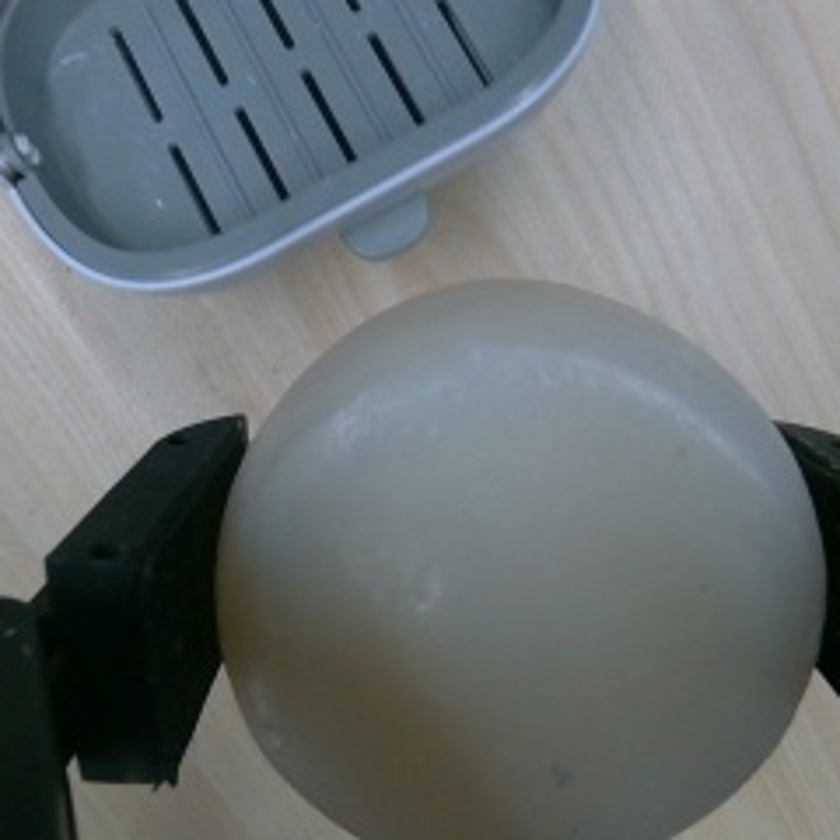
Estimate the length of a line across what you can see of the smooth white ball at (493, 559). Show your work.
True size ≈ 6.1 cm
Opposite edges: (222, 559), (820, 559)
Size in pixels = 820 - 222 = 598 px
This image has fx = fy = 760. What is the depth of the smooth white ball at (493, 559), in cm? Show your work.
Distance = focal length * true size / size in pixels = 760 * 6.1 / 598 = 7.8 cm
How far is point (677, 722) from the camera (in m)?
0.078
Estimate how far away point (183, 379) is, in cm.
21.2
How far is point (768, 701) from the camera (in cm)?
7.8
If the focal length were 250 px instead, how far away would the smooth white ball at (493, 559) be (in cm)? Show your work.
Distance = focal length * true size / size in pixels = 250 * 6.1 / 598 = 2.6 cm
